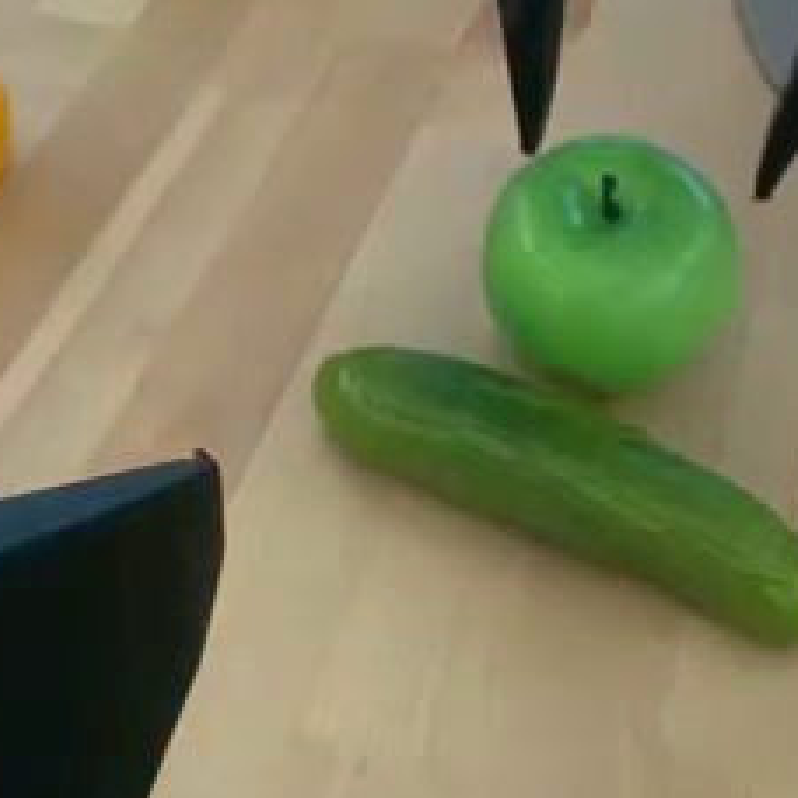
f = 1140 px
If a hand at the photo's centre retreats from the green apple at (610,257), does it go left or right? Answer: left
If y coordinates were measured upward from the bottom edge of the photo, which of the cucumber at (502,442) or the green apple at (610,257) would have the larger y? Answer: the green apple
